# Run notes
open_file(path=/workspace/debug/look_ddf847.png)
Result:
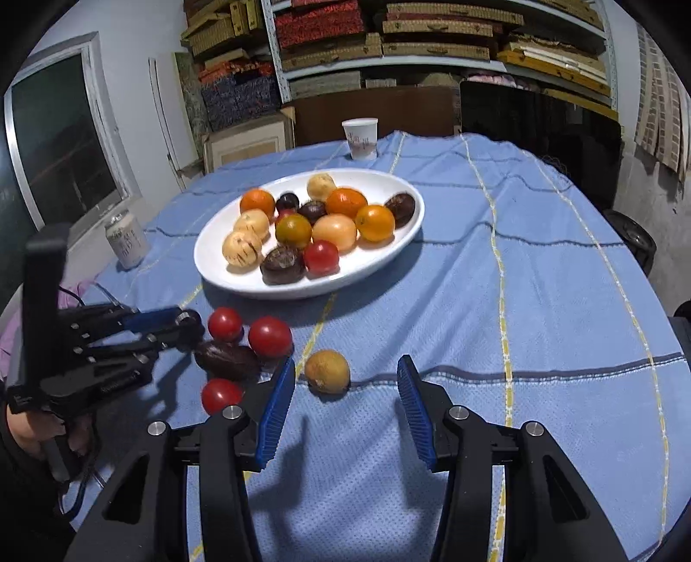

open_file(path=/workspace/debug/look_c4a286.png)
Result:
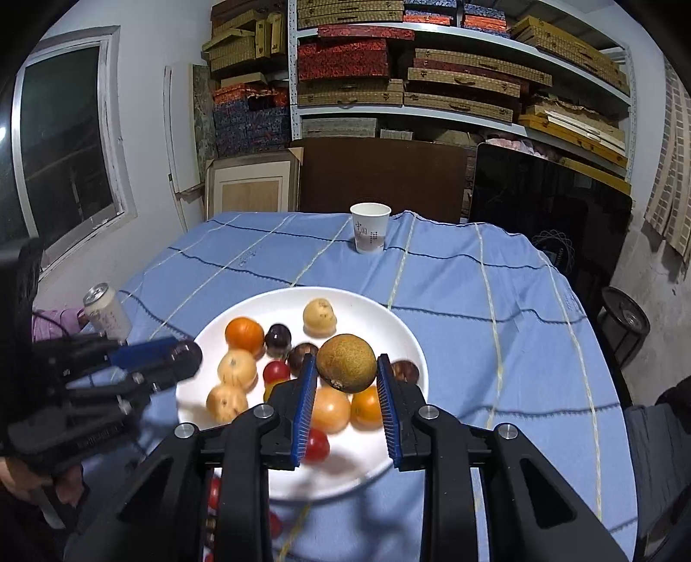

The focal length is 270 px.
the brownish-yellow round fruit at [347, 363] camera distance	4.4 inches
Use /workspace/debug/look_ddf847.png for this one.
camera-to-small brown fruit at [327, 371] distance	6.0 inches
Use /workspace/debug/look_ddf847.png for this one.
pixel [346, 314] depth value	8.3 inches
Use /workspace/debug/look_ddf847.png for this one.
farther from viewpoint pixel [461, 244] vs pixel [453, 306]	Pixel [461, 244]
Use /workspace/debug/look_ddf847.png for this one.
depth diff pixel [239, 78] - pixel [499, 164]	28.5 inches
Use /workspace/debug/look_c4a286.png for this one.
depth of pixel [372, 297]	15.5 inches
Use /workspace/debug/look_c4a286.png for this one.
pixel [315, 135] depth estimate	47.9 inches
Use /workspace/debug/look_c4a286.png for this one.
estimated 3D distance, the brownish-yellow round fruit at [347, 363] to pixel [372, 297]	11.3 inches
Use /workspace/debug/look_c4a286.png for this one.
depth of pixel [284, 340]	11.2 inches
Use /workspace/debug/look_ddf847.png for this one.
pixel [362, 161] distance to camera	19.4 inches
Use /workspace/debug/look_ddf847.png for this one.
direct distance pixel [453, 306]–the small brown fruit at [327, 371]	4.2 inches
